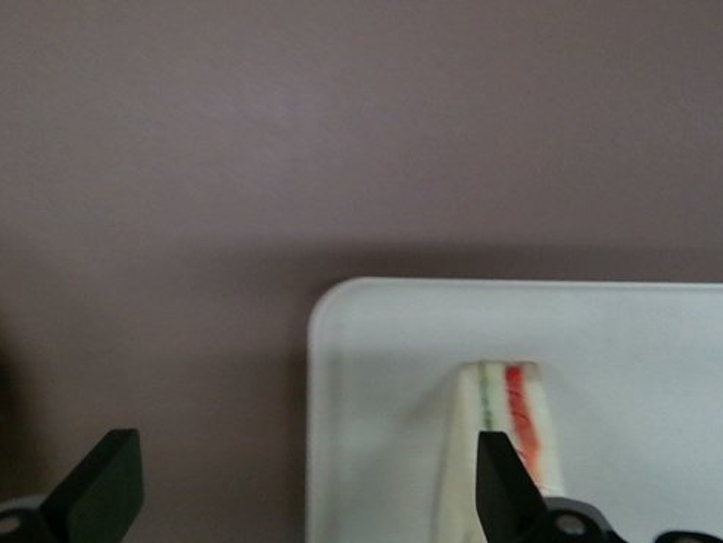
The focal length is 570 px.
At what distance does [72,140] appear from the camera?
0.324 m

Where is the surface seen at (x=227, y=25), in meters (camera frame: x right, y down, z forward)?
(-0.076, -0.140, 0.320)

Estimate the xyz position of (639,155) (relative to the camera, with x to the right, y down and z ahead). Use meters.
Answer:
(0.169, -0.071, 0.345)

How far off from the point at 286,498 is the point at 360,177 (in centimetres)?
20.7

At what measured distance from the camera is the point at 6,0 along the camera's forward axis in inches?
12.24

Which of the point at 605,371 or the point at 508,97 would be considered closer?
the point at 508,97

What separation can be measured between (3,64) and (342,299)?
9.25 inches

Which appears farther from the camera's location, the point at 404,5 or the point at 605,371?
the point at 605,371

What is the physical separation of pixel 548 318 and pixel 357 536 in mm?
184

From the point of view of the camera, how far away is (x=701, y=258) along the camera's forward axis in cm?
35.7

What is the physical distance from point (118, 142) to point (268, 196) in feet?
0.301

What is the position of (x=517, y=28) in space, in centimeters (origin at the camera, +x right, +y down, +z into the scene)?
(9.1, -14.2, 32.9)

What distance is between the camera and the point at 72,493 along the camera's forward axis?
0.380ft

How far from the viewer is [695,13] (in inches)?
13.13

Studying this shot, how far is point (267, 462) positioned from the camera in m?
0.360

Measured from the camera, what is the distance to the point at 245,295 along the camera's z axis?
0.344 meters

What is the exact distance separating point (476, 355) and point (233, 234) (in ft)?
0.542

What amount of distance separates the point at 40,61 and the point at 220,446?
0.250m

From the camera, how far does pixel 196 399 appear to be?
1.154ft

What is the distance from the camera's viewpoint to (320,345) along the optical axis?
345 mm

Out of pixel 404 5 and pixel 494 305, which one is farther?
pixel 494 305
